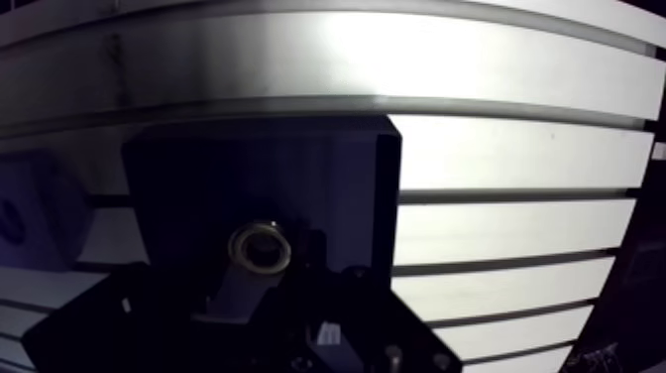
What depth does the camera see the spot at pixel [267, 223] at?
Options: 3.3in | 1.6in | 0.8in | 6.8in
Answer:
6.8in
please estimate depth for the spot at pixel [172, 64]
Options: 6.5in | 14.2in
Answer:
6.5in
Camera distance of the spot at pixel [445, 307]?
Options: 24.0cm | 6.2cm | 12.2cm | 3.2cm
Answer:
24.0cm
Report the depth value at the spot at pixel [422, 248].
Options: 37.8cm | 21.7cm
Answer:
21.7cm
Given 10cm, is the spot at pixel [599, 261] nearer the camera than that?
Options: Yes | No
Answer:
No
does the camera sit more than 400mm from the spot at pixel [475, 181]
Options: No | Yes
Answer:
No
